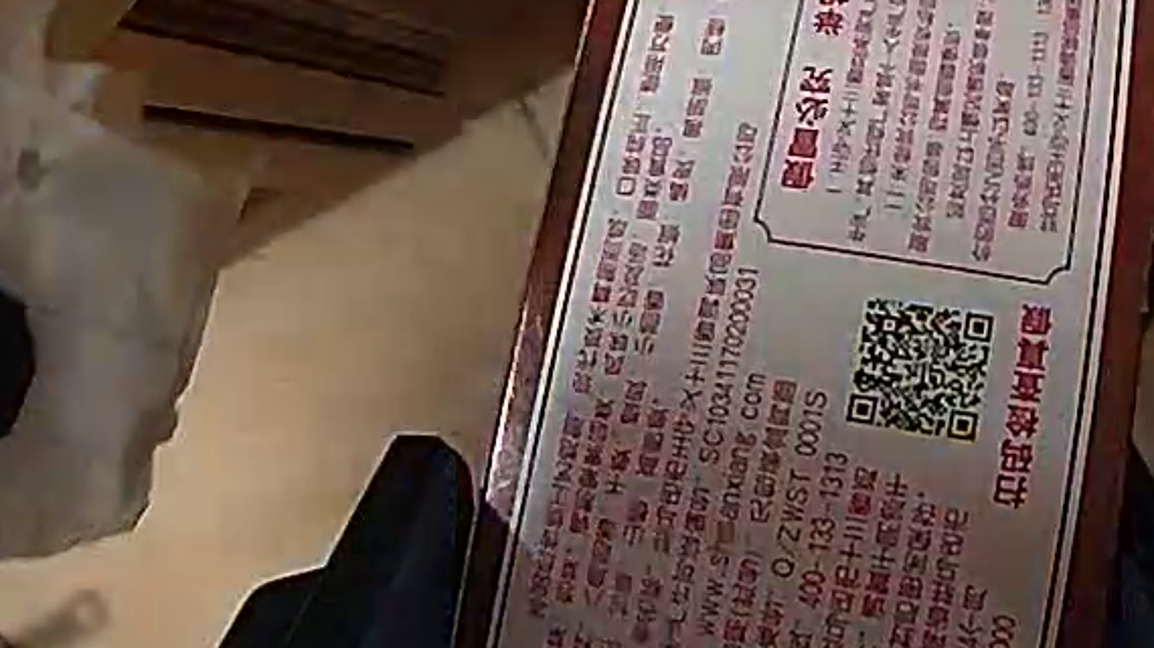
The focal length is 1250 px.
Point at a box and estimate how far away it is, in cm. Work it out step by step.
Location: (847, 335)
Edge pixels: (502, 408), (1117, 512)
Span in the image = sqrt((1117 - 502)^2 + (512 - 408)^2) = 624 px
Real span: about 4.7 cm
Depth = focal length * real span / span in the image = 1250 * 4.7 / 624 = 9.4 cm
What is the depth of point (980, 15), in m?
0.099
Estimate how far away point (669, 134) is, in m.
0.100
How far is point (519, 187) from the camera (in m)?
0.727
